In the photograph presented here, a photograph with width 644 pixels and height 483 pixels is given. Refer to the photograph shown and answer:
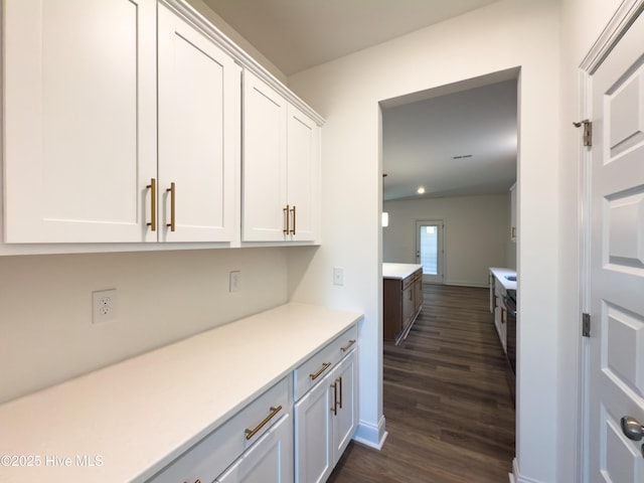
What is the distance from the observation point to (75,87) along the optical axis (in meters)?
0.74

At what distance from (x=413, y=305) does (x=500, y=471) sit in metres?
2.77

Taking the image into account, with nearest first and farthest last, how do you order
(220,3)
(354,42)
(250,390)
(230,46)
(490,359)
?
1. (250,390)
2. (230,46)
3. (220,3)
4. (354,42)
5. (490,359)

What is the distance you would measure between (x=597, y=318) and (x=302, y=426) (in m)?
1.23

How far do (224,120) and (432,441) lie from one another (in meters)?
2.35

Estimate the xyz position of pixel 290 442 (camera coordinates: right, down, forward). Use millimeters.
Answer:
(-131, 829, 1095)

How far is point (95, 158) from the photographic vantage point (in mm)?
783

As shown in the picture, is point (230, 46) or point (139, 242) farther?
point (230, 46)

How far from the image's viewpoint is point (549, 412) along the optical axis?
1.36 metres

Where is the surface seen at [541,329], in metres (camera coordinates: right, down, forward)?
(1.14, 0.46, 1.37)

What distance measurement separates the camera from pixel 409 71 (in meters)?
1.67

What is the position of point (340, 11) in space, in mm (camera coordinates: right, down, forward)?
(105, -1291, 1487)

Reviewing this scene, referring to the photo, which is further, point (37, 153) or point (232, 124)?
point (232, 124)

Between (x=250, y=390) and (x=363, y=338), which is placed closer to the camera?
(x=250, y=390)

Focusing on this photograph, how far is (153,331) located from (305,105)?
5.00 ft

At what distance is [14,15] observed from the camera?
64 cm

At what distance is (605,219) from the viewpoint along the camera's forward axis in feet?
3.05

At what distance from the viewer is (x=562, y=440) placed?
128cm

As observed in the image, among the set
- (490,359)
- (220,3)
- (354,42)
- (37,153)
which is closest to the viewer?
(37,153)

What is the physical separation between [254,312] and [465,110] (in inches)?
108

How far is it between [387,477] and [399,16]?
105 inches

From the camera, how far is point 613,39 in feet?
2.83

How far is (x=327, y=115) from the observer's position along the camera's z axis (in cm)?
193
